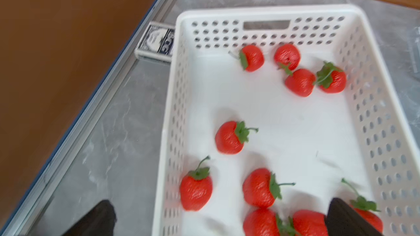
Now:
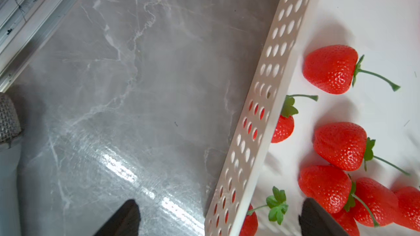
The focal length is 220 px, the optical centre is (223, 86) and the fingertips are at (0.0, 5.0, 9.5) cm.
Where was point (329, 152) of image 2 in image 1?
[250, 197]
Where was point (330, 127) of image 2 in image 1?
[247, 177]
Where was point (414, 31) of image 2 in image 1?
[283, 94]
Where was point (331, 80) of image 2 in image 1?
[226, 145]
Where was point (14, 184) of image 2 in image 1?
out of view
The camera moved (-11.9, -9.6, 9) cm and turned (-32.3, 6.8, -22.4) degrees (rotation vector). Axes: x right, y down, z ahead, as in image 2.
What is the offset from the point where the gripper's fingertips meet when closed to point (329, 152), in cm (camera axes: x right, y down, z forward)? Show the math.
Same point in image 1: (250, 197)
Lens distortion: small
Without the rotation = (250, 197) rotated by (32.3, -6.8, 22.4) degrees = (206, 64)
Disparity in x = 206 − 329 = -123 px
Pixels from centre = 206 − 223 = -17 px
Depth = (focal length × move right − pixels from centre × move ahead) / disparity = (220 × (-11.9) − (-17) × 9) / (-123) = (-2618 − (-153)) / (-123) = -2465 / (-123) = 20.0 cm
Right of the camera ≈ 9.7 cm
Down from the camera ≈ 5.6 cm
From the fingertips = (right, down, depth) − fingertips = (9.7, 5.6, 20.0) − (0.0, 5.0, 9.5) = (9.7, 0.6, 10.5) cm
Would the fingertips close on that exact spot? no
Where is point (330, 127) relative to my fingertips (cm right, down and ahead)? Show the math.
Same point in image 1: (247, 177)
Lens distortion: small
Without the rotation = (247, 177) rotated by (32.3, -6.8, 22.4) degrees = (210, 48)
Disparity in x = 210 − 330 = -120 px
Pixels from centre = 210 − 223 = -13 px
Depth = (focal length × move right − pixels from centre × move ahead) / disparity = (220 × (-11.9) − (-13) × 9) / (-120) = (-2618 − (-117)) / (-120) = -2501 / (-120) = 20.8 cm
Right of the camera ≈ 10.2 cm
Down from the camera ≈ 3.6 cm
From the fingertips = (right, down, depth) − fingertips = (10.2, 3.6, 20.8) − (0.0, 5.0, 9.5) = (10.2, -1.4, 11.3) cm
Would the fingertips close on that exact spot? no
